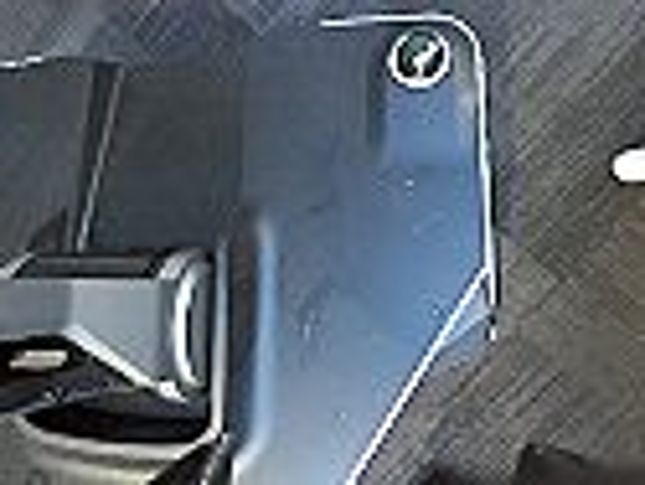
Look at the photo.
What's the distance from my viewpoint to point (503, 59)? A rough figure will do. About 0.68 metres
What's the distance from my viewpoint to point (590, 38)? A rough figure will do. About 0.67 metres
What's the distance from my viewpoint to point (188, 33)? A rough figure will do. About 0.77 metres
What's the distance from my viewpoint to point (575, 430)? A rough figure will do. About 0.63 metres
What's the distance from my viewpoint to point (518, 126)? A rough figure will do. About 0.67 metres
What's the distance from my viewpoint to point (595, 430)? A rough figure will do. About 0.63 metres
